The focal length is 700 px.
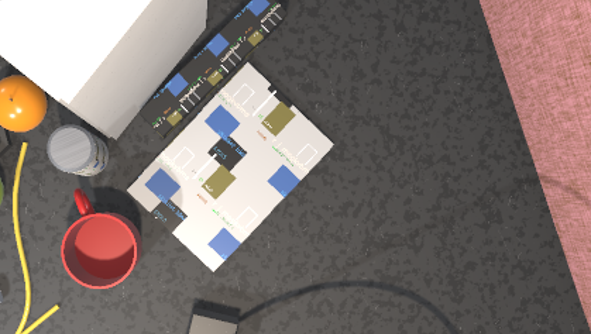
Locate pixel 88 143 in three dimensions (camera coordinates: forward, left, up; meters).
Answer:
(0.753, 0.228, 0.027)

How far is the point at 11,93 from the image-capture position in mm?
811

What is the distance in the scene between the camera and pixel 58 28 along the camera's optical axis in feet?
1.80

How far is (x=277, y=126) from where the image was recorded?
91.1 centimetres

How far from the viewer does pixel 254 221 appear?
0.90 metres

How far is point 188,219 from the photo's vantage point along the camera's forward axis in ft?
2.92

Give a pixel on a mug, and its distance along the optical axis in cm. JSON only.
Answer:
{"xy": [99, 247], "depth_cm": 87.6}

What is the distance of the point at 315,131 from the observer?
918 mm

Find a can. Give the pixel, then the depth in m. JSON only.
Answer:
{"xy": [76, 151], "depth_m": 0.751}

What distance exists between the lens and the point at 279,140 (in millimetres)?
910

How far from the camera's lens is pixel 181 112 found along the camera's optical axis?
2.836ft

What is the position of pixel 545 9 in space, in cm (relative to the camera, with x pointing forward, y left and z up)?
(83.0, -27.2, 17.3)
